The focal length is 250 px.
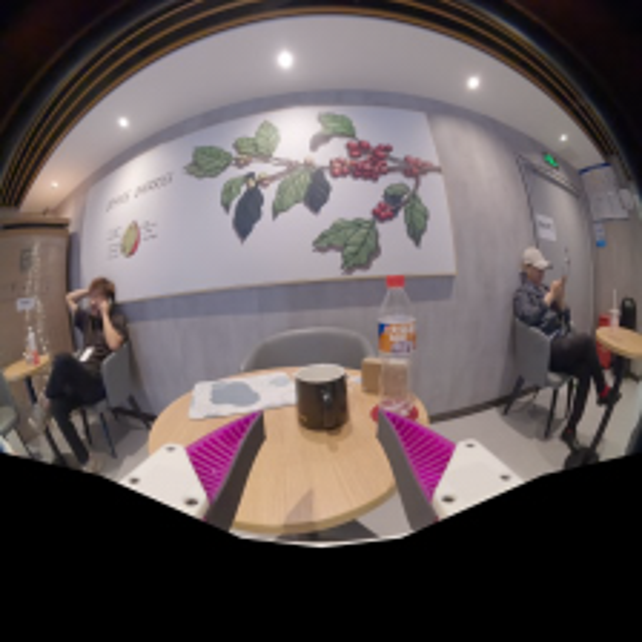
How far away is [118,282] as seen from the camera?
1.413 metres

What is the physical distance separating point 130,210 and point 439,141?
2319 millimetres

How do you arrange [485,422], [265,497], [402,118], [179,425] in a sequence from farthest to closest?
[485,422]
[402,118]
[179,425]
[265,497]

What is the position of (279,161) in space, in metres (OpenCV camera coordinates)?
(-0.253, -0.958, 1.291)

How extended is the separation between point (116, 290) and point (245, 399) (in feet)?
5.598

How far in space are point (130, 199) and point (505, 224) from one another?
283.1cm

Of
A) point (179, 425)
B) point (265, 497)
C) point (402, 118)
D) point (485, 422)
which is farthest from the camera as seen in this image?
point (485, 422)

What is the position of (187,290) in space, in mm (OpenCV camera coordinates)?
(-847, -183, 1428)

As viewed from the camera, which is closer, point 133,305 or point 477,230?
point 477,230

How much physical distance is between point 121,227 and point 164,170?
21.59 inches

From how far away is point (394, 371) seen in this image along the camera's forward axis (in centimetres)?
39.6

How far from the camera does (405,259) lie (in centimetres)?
138.4

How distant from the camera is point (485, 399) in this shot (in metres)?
1.599

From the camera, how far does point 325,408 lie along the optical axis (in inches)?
15.09

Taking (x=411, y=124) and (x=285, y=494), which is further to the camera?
(x=411, y=124)

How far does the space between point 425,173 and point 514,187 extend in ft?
2.938

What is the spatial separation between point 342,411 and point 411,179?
1451mm

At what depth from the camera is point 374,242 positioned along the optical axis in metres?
1.370

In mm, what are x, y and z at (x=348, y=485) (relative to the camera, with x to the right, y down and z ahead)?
(35, 216, 272)

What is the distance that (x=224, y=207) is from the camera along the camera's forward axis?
1.340m

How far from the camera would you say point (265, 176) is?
1307 mm

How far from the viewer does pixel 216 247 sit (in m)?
1.383
